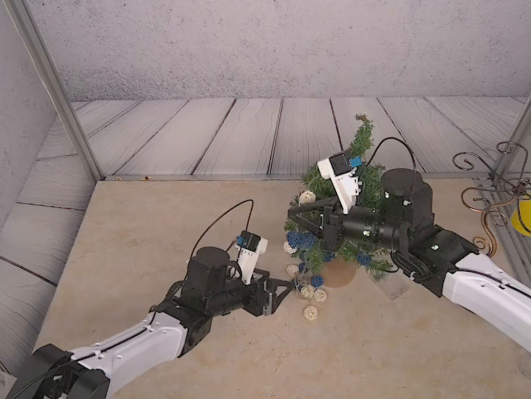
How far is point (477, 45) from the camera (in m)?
0.978
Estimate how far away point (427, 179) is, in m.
1.248
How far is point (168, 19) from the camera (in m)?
0.930
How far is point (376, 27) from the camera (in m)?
0.947
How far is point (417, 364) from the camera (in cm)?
88.6
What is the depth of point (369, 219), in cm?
63.6
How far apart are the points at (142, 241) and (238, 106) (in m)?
0.430
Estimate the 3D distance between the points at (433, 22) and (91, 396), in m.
0.955
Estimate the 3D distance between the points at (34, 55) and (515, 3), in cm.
106.0
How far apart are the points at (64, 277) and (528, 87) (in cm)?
124.1
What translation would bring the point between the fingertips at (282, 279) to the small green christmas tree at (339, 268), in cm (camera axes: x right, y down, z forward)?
13.4, -0.6, 12.2
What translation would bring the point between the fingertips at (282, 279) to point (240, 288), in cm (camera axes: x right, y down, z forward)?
-7.6, 0.0, -9.3
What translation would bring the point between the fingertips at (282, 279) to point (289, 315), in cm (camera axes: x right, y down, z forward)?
1.8, 9.7, 10.2
